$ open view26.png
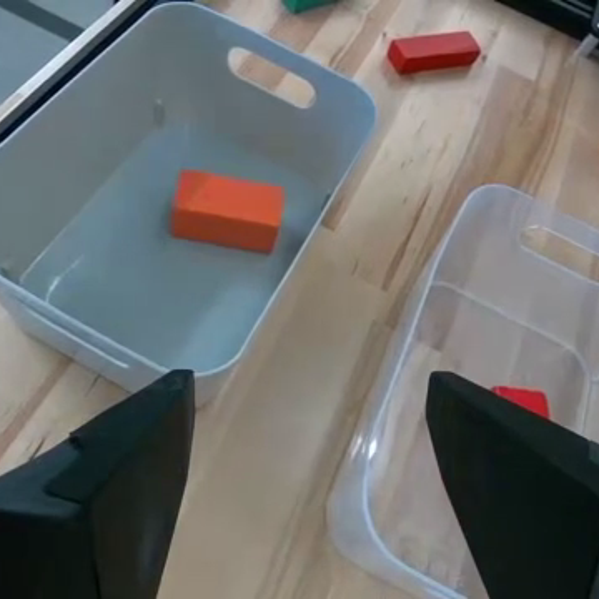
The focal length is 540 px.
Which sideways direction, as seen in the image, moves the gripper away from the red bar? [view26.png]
Left
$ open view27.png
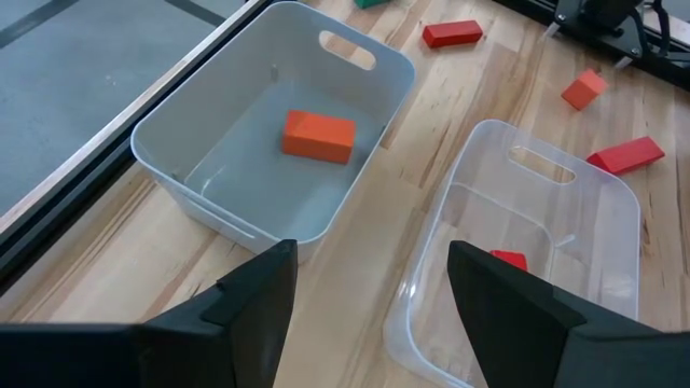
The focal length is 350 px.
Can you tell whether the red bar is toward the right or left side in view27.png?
Right
